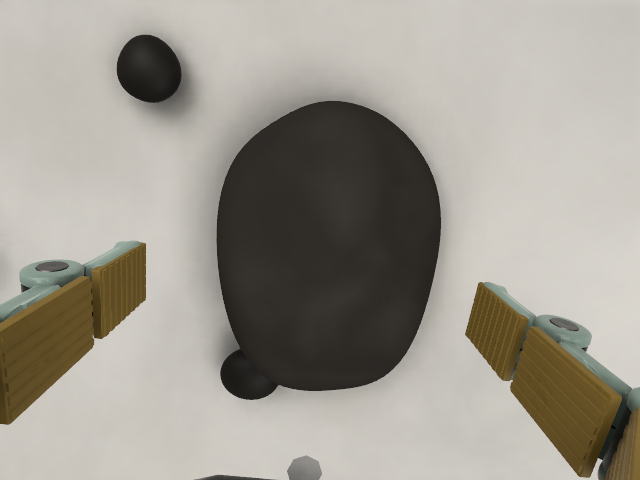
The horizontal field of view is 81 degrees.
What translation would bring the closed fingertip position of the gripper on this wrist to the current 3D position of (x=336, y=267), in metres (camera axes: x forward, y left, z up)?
(-0.004, -0.013, 0.012)

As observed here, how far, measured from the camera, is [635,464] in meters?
0.089

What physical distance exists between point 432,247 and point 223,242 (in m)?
0.123

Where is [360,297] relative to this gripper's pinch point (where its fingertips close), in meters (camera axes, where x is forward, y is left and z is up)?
(0.003, -0.026, -0.005)

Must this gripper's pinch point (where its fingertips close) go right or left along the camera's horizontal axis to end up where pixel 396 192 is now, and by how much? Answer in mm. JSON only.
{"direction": "right", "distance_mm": 46}

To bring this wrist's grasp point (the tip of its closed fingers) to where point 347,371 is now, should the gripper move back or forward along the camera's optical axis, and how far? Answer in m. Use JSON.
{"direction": "forward", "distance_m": 0.021}

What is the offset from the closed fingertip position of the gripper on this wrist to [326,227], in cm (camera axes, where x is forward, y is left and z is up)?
(-0.9, -0.8, 3.3)

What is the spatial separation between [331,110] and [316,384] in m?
0.160

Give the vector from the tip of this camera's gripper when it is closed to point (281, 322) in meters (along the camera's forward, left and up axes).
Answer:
(0.005, 0.017, -0.019)

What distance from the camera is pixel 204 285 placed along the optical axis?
0.258 m

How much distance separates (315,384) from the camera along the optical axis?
231mm

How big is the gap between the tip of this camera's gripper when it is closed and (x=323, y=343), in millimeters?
33

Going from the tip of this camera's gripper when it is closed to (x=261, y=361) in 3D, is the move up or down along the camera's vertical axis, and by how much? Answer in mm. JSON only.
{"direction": "down", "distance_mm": 44}

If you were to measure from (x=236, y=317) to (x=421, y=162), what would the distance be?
0.461ft

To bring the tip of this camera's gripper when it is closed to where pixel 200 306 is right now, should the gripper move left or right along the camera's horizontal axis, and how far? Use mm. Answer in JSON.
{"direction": "left", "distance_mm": 79}

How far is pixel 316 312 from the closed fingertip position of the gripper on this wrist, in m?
0.013

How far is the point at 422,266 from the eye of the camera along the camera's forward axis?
0.730 feet

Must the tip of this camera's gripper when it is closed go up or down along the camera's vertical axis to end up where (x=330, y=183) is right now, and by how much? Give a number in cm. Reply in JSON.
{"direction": "up", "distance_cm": 5.6}

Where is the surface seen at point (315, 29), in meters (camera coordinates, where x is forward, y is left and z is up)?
(0.216, 0.003, 0.121)

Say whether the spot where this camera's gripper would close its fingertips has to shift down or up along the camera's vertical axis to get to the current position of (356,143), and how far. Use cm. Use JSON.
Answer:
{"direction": "up", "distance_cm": 7.8}
